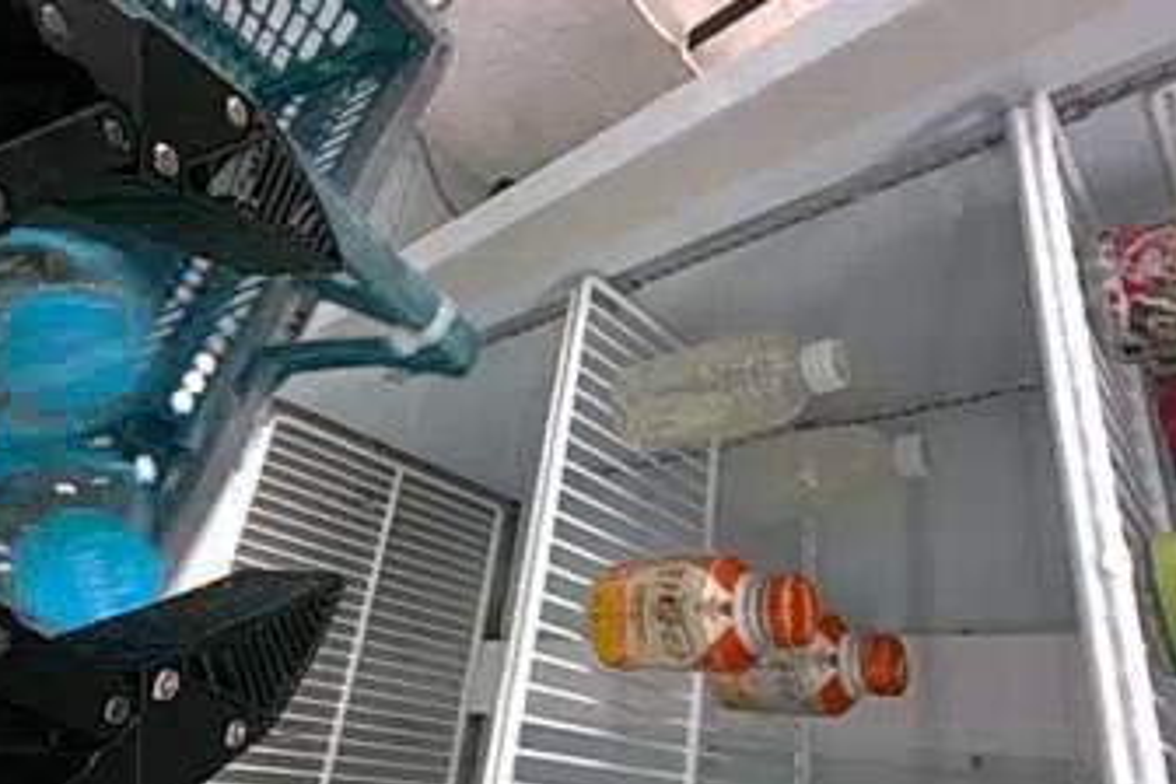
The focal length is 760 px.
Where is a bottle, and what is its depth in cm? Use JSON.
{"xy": [691, 614], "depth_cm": 40.2}
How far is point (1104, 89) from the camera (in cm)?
35.3
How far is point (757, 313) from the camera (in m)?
0.558
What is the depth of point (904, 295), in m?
0.519
